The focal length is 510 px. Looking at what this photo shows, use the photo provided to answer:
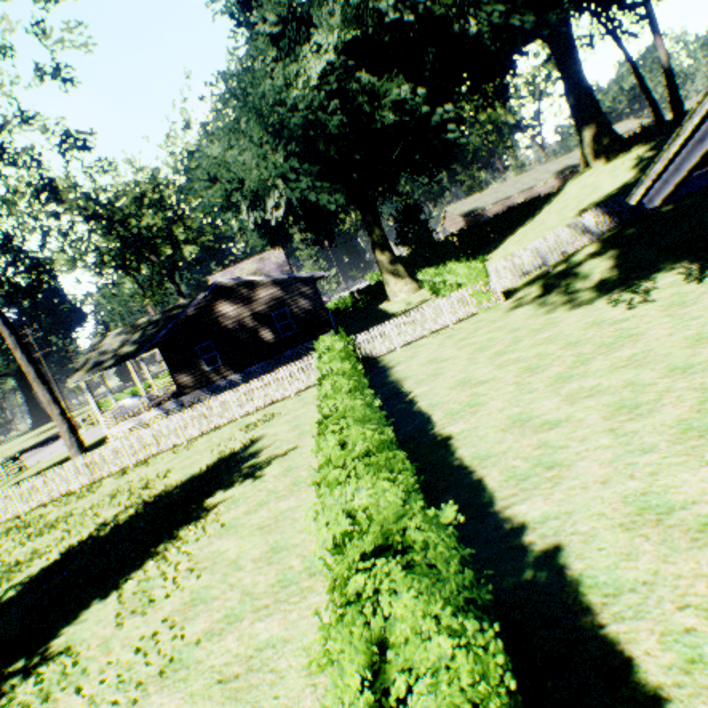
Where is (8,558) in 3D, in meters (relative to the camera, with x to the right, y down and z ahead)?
(-10.96, 6.43, 16.58)

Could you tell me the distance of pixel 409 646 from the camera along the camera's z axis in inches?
131

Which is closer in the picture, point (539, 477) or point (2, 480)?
point (539, 477)

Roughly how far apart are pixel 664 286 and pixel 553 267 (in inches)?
335

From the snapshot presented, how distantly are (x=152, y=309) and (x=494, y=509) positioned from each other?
51.7 metres

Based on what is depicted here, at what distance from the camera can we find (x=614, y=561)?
5683 millimetres

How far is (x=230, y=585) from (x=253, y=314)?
23.4 meters

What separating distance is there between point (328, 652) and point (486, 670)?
3.96ft

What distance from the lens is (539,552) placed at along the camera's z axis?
20.8ft

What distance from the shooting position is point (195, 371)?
3122 centimetres

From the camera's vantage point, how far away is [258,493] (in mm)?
12577

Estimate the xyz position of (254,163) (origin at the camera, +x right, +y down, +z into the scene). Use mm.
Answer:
(-6662, -12867, 33657)

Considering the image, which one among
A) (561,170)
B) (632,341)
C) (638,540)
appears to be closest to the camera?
(638,540)

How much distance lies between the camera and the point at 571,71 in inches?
1346

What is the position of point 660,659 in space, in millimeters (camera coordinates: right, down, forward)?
(2570, 2540, 4451)

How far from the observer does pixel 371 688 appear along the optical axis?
3.16 m

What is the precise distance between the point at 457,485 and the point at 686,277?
10.7 metres

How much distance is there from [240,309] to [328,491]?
2645 centimetres

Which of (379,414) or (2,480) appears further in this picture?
(2,480)

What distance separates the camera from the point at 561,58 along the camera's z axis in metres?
34.0

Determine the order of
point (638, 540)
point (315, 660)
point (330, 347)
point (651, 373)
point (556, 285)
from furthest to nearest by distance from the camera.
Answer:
point (556, 285)
point (330, 347)
point (651, 373)
point (638, 540)
point (315, 660)

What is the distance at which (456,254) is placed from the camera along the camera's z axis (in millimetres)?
55914

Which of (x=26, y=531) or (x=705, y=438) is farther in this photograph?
(x=26, y=531)
